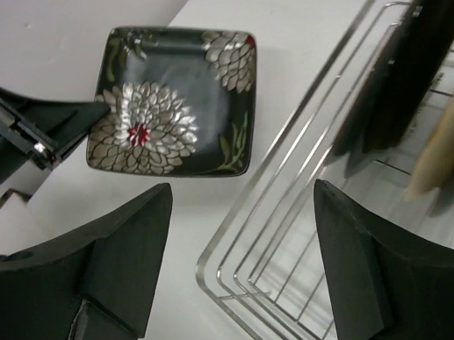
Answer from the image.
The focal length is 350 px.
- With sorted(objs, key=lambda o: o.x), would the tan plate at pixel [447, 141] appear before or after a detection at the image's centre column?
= after
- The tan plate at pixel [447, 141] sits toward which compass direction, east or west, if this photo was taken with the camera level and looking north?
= east
